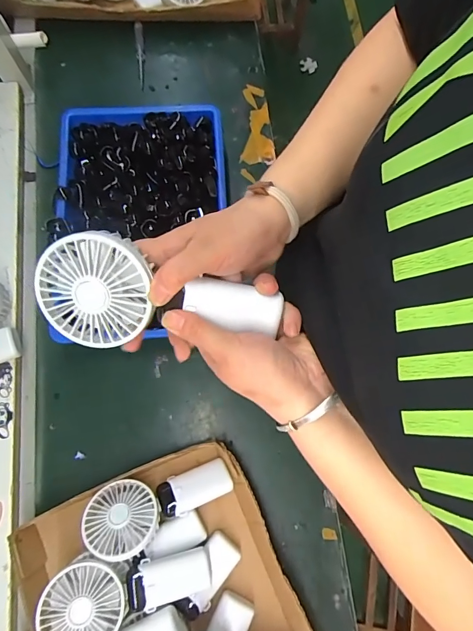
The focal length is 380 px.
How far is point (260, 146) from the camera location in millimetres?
652

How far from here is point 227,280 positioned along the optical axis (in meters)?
0.299

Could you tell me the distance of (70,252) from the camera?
0.913 feet

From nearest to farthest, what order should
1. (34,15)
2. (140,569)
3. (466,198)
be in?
(466,198) → (140,569) → (34,15)

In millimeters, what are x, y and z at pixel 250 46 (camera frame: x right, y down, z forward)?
(26, -494, 701)

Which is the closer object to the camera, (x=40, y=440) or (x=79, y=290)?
(x=79, y=290)

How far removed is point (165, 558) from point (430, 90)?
0.512 metres

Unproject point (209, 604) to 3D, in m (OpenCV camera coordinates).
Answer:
(-0.034, 0.357, 0.472)

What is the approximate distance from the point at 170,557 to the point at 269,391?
322 mm

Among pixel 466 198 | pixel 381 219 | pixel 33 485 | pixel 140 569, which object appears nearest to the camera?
pixel 466 198

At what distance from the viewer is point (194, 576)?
44.4cm

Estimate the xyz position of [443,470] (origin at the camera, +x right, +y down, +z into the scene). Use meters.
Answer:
(0.094, 0.071, 0.173)

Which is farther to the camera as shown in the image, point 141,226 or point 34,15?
point 34,15

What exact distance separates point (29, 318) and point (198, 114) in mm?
401

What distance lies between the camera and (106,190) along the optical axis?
577mm

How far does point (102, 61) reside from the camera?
2.193 feet

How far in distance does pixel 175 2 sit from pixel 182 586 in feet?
2.902

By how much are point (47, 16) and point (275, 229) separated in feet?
2.291

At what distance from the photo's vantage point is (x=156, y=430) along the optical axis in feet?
1.793

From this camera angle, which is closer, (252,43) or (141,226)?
(141,226)

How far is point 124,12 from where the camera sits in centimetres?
67.0

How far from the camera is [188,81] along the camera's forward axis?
0.673 metres

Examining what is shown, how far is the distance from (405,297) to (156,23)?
0.759m
